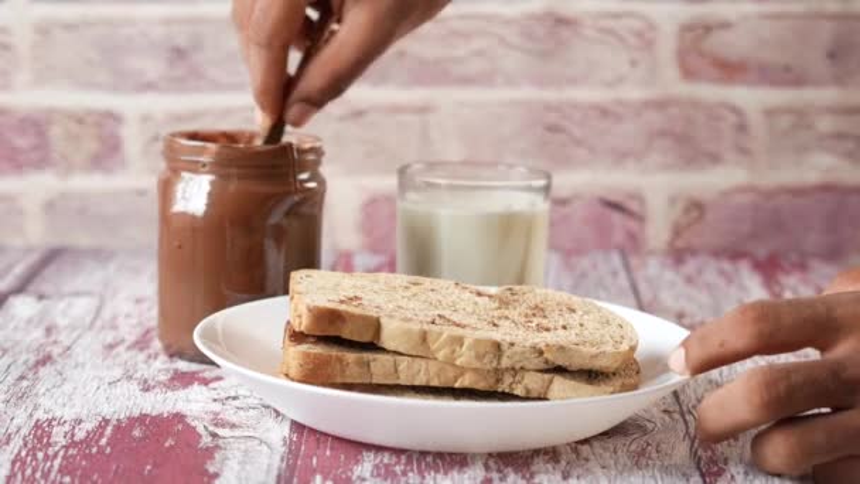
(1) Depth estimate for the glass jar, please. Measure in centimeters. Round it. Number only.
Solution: 89
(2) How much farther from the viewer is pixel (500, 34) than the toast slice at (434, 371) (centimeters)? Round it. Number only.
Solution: 47
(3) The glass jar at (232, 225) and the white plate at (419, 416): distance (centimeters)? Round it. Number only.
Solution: 20
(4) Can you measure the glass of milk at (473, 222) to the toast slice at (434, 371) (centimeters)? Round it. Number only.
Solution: 23
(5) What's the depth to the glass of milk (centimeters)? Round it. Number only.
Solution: 97
